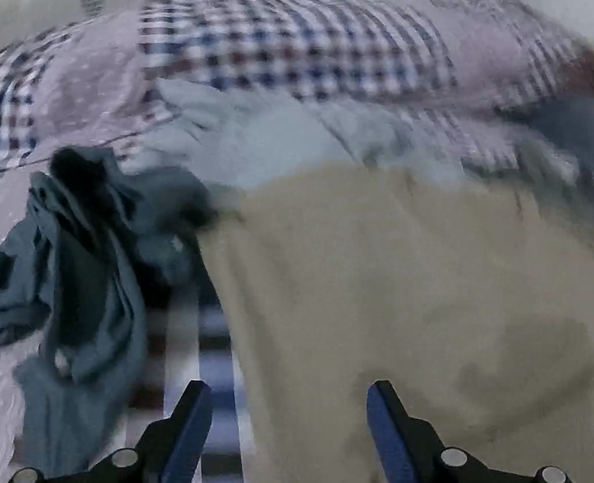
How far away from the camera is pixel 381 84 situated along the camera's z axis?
0.683 meters

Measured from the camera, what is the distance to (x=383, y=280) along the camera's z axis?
0.850 feet

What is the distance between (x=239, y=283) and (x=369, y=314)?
94 millimetres

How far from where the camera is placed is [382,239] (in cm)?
28.2

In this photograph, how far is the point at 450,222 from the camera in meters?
0.341

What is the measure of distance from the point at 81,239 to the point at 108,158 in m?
0.068

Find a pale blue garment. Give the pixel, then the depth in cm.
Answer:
(270,141), 37.8 cm

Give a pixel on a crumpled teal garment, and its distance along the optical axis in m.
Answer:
[74, 279], 0.222 m

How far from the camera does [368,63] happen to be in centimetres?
66.2

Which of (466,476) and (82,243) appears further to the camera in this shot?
(82,243)

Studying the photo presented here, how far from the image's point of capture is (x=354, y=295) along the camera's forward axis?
248 millimetres

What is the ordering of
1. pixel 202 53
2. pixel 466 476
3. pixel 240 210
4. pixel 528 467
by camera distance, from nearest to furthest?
pixel 466 476 → pixel 528 467 → pixel 240 210 → pixel 202 53

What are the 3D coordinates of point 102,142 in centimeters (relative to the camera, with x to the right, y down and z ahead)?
(-33.3, -18.4, 53.9)

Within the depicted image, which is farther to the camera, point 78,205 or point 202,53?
point 202,53

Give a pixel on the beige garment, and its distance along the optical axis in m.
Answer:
[409, 302], 0.257 m

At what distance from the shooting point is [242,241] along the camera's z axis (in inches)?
10.26

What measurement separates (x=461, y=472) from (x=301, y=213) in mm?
235

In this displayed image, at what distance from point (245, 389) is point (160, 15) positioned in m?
0.698

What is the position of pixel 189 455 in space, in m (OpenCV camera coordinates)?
(-0.028, 0.055, 0.077)

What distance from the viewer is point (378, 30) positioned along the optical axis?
65.9cm
